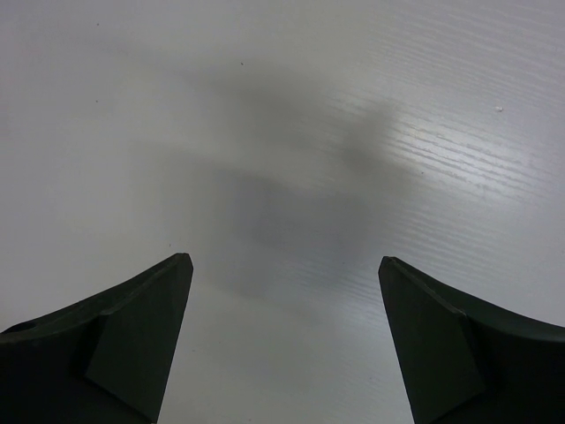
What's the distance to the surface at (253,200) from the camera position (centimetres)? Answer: 23.3
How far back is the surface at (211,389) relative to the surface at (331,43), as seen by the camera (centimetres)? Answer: 7.2
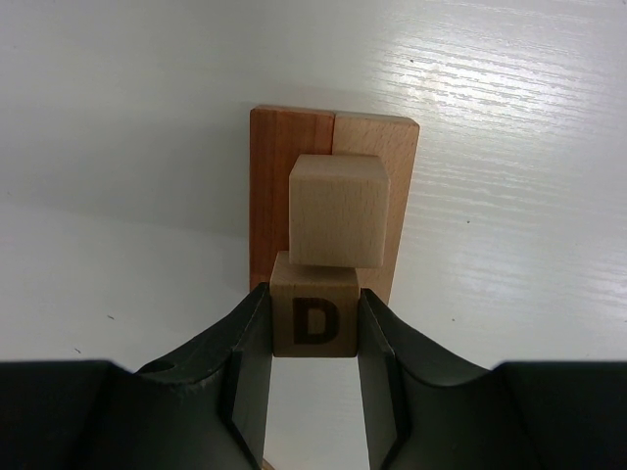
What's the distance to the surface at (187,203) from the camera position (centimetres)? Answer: 16.5
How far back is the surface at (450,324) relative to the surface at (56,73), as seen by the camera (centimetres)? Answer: 3.6
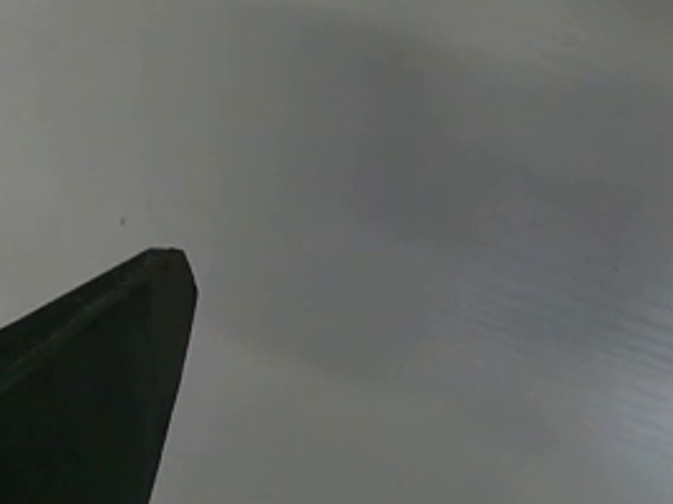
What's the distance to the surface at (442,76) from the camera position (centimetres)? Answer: 22.7
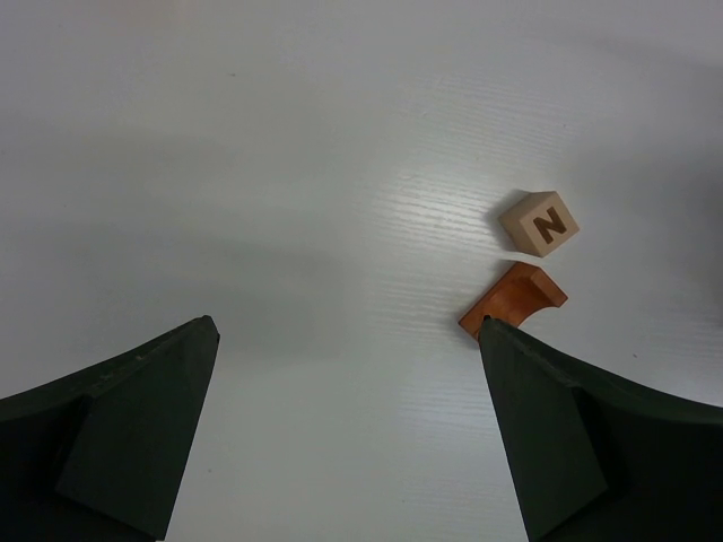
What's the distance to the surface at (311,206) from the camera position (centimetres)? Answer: 27.9
